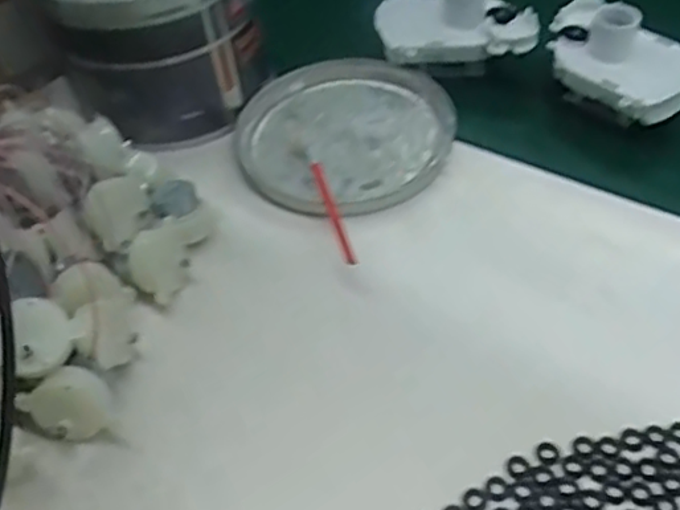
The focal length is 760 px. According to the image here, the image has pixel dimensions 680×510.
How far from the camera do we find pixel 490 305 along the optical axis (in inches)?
14.59

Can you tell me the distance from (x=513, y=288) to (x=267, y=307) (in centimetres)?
12.2

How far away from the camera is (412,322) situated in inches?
14.63

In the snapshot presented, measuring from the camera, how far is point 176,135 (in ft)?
1.548

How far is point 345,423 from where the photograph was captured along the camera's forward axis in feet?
1.131

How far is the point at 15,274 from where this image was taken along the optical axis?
34.5 cm

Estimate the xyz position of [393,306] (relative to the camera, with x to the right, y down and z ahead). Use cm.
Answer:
(2.7, 2.6, 37.7)

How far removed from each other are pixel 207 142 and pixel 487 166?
0.174m

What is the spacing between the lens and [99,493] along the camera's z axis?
1.076 ft

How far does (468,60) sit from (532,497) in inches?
11.20

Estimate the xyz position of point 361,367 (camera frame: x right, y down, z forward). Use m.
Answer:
(0.010, 0.053, 0.360)

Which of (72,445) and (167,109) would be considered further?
(167,109)

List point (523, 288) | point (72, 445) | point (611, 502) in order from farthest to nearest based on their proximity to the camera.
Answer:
point (523, 288) > point (72, 445) > point (611, 502)

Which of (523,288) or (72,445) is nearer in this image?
(72,445)

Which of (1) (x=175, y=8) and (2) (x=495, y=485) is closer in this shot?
(2) (x=495, y=485)

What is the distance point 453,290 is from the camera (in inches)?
14.88

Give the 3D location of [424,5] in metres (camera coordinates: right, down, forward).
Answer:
(0.057, -0.168, 0.508)

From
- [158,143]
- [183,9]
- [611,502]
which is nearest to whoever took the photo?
[611,502]

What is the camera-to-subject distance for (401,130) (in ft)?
1.538

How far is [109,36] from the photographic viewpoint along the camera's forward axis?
1.355 feet

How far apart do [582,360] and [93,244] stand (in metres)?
0.251

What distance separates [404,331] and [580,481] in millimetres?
106

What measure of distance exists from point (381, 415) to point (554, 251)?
122 mm
